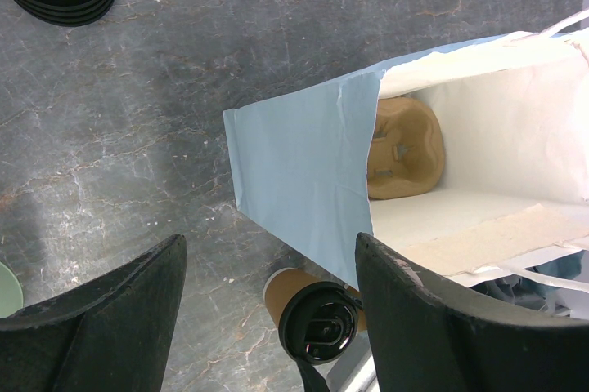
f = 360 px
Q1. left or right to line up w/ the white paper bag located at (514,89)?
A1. For the white paper bag located at (514,89), it's right.

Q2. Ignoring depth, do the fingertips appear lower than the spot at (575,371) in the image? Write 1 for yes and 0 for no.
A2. 0.

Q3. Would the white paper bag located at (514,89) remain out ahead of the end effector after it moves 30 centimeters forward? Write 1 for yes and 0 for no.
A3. 0

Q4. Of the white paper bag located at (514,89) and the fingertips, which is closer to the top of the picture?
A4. The white paper bag located at (514,89) is closer to the top edge than the fingertips.

